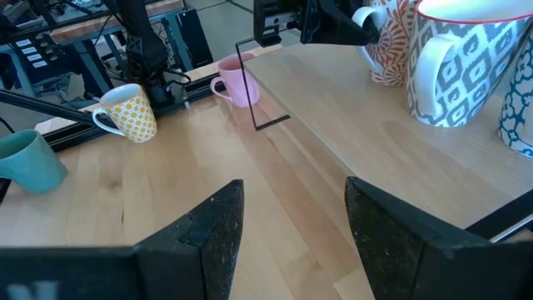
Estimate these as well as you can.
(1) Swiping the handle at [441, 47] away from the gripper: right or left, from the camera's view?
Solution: right
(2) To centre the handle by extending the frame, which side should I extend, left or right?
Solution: right
